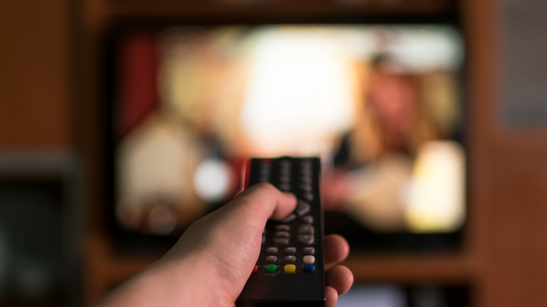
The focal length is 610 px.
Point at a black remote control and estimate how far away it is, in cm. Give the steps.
Position in the image: (289, 238)
Edge pixels: (285, 305), (294, 158)
Size in the image = √((294 − 285)² + (305 − 158)²) = 147 px
True size ≈ 8.8 cm
Distance = focal length × true size ÷ size in the image = 610 × 8.8 ÷ 147 = 36.5 cm
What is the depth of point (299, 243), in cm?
36.8
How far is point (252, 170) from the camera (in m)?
0.400
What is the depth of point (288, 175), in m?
0.400
